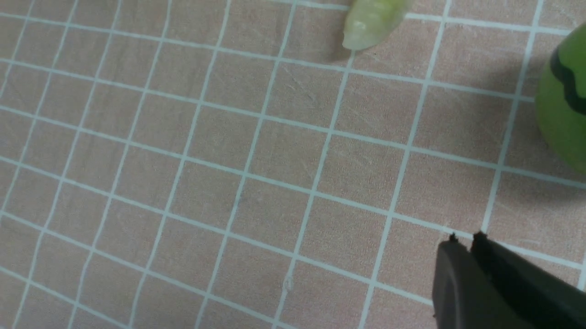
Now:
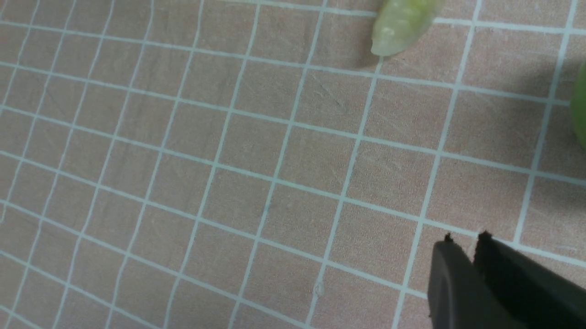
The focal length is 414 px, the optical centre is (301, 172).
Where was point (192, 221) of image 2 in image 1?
[159, 216]
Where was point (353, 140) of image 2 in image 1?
[324, 134]
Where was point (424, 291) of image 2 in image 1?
[392, 285]
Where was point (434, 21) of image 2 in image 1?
[405, 16]
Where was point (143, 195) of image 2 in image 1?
[108, 189]
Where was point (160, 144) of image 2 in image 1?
[126, 136]
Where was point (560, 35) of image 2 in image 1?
[527, 33]
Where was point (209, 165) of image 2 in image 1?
[178, 158]
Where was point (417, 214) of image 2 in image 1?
[387, 208]
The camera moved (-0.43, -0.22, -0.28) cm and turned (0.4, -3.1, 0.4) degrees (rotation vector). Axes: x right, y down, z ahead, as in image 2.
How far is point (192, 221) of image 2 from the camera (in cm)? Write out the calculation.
In image 1: (159, 216)
Lens distortion: small
With the camera's turn undone = (159, 216) rotated by (-0.4, 3.1, -0.4) degrees = (184, 219)
Parallax in x = 184 − 192 = -8 px, too small to triangulate
Depth by eye ≈ 31.1 cm
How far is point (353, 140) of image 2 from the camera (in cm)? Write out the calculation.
In image 1: (324, 134)
Lens distortion: small
With the camera's turn undone = (324, 134) rotated by (-0.4, 3.1, -0.4) degrees = (346, 137)
Parallax in x = 346 − 353 = -7 px, too small to triangulate
Depth by eye ≈ 27.3 cm
